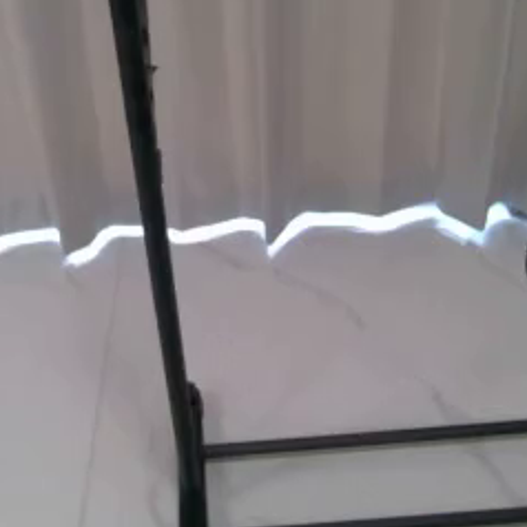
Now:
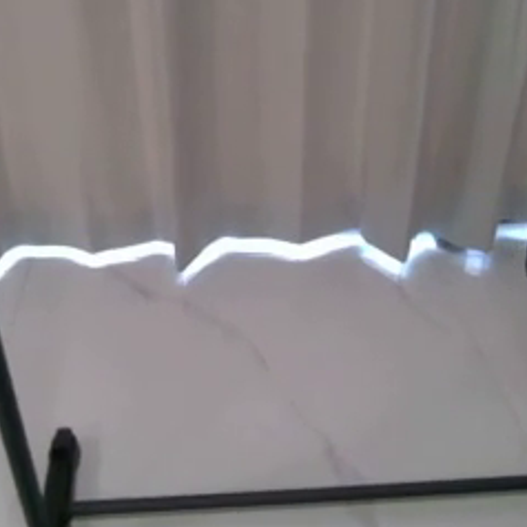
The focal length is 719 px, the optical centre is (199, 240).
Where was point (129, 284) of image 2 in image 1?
[221, 257]
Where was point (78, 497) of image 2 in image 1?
[208, 442]
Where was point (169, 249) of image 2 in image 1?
[257, 224]
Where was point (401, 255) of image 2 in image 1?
[479, 224]
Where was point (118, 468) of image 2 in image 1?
[239, 417]
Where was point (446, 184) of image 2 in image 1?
[520, 156]
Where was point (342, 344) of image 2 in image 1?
[432, 305]
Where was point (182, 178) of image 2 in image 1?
[271, 156]
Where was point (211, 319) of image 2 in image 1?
[305, 287]
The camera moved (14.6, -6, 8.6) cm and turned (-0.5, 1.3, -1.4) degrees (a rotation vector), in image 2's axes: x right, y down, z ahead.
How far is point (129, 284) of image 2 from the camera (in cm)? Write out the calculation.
Match in image 1: (221, 257)
Lens distortion: small
With the camera's turn undone = (221, 257) rotated by (0.5, -1.3, 1.4) degrees = (204, 251)
Shift in x = 204 - 129 = 75 px
Pixels from centre = 204 - 199 = 5 px
Depth = (focal length * move right - pixels from centre * move ahead) / shift = (719 * 14.6 - 5 * 8.6) / 75 = (10497.4 - 43) / 75 = 10454.4 / 75 = 139.4 cm
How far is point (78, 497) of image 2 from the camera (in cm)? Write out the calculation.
Match in image 1: (208, 442)
Lens distortion: small
With the camera's turn undone = (208, 442) rotated by (0.5, -1.3, 1.4) degrees = (187, 435)
Shift in x = 187 - 78 = 109 px
Pixels from centre = 187 - 199 = -12 px
Depth = (focal length * move right - pixels from centre * move ahead) / shift = (719 * 14.6 - (-12) * 8.6) / 109 = (10497.4 - (-103.2)) / 109 = 10600.6 / 109 = 97.3 cm
